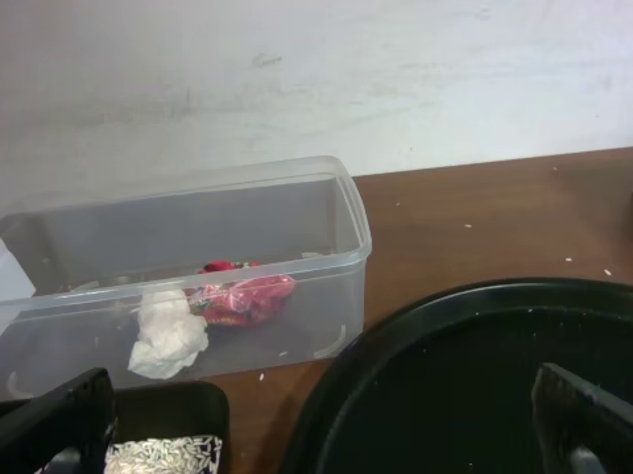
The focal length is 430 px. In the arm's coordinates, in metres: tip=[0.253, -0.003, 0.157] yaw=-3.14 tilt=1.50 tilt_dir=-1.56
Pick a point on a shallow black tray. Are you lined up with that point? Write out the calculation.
Shallow black tray: at (418, 408)
Where the gripper would land if it went straight down: below the image
Gap right in the image ≈ 0.045 m
Gap up in the image ≈ 0.118 m
Image right, in the arm's axes = (cos(yaw), sin(yaw)) = (cos(-3.14), sin(-3.14)) = (-1.000, -0.002)
Image up, in the arm's axes = (-sin(yaw), cos(yaw)) = (0.002, -1.000)
Move = gap right × image right + gap up × image up = 0.045 × (-1.000, -0.002) + 0.118 × (0.002, -1.000) = (-0.045, -0.118) m
New position = tip + move = (0.253, -0.003) + (-0.045, -0.118) = (0.208, -0.121) m
Distance to move = √((-0.045)² + (-0.118)²) = 0.126 m
Lined up (within 0.02 m)? 0.126 ≥ 0.02, so no
